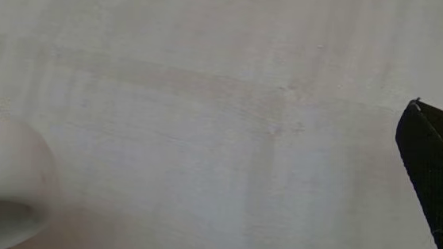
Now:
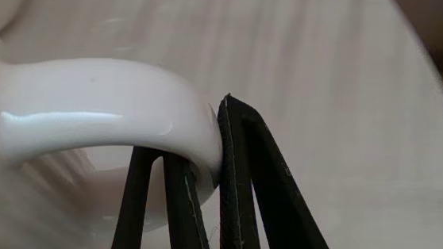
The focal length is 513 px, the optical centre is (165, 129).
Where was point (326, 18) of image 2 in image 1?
out of view
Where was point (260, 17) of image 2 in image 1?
out of view
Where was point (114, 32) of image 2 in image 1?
out of view
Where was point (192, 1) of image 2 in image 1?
out of view
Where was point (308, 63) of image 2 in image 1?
out of view
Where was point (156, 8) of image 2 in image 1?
out of view
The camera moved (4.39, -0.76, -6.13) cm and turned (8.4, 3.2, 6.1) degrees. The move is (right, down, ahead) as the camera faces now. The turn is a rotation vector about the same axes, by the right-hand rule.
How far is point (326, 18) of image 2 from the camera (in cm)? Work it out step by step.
In image 1: out of view, so can't triangulate
Estimated depth ≈ 24.2 cm
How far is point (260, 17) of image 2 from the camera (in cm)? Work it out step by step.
In image 1: out of view, so can't triangulate
Estimated depth ≈ 24.4 cm
